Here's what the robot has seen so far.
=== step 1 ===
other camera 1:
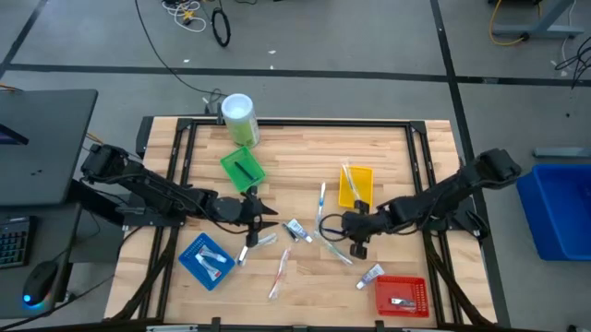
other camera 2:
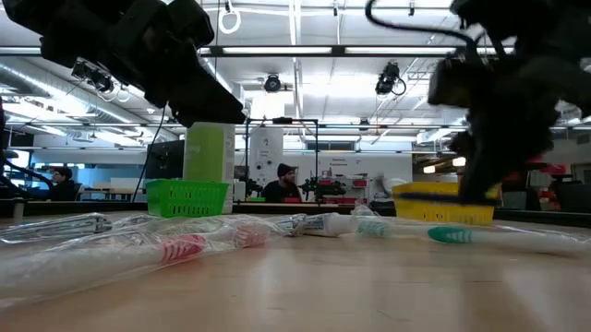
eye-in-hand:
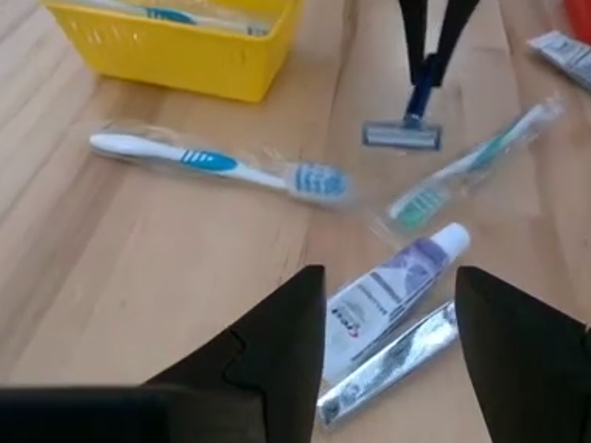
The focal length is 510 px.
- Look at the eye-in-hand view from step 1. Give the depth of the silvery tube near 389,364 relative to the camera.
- 0.214 m, roughly.
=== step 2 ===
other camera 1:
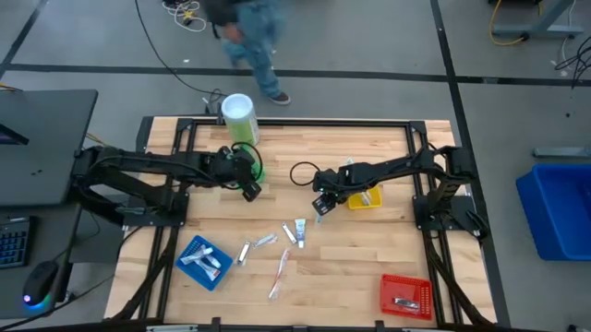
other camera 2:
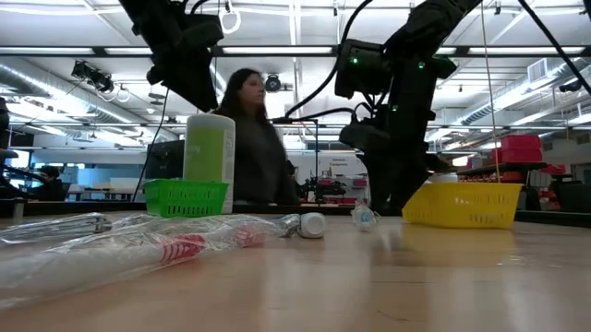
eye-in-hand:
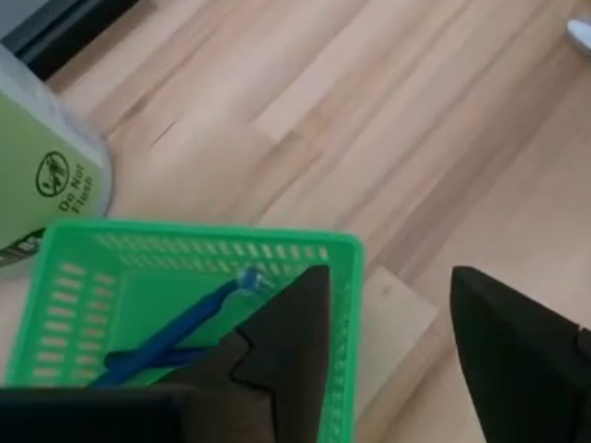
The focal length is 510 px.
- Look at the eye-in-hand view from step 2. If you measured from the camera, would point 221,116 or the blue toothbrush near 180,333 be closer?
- The blue toothbrush near 180,333 is closer to the camera.
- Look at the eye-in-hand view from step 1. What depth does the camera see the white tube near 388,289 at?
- 0.232 m from the camera.
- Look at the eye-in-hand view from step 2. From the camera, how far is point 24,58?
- Its depth is about 0.336 m.
